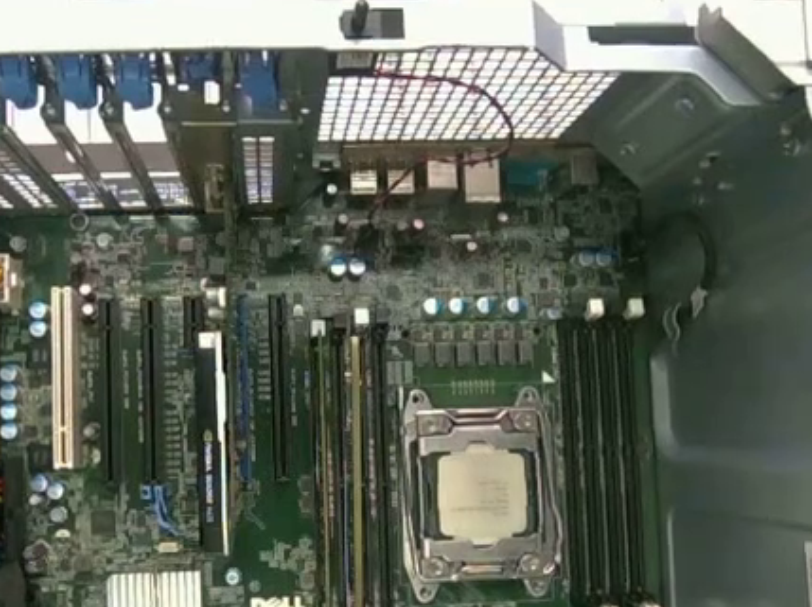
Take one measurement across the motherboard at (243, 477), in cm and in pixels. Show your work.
Real span ≈ 31.0 cm
Opposite edges: (19, 491), (652, 453)
Span in pixels = sqrt((652 - 19)^2 + (491 - 453)^2) = 634 px
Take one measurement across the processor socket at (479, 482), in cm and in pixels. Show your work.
Real span ≈ 8.2 cm
Opposite edges: (476, 408), (483, 578)
Span in pixels = sqrt((483 - 476)^2 + (578 - 408)^2) = 170 px
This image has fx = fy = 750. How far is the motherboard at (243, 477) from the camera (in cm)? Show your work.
Distance from the camera = focal length * real span / span in pixels = 750 * 31.0 / 634 = 36.7 cm
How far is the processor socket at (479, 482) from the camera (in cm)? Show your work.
Distance from the camera = focal length * real span / span in pixels = 750 * 8.2 / 170 = 36.2 cm
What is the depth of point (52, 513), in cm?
35.5
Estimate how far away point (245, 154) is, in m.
0.293
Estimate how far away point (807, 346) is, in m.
0.270
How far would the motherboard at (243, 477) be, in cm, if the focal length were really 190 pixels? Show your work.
Distance from the camera = focal length * real span / span in pixels = 190 * 31.0 / 634 = 9.3 cm
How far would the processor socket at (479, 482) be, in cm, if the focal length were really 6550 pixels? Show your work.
Distance from the camera = focal length * real span / span in pixels = 6550 * 8.2 / 170 = 315.9 cm
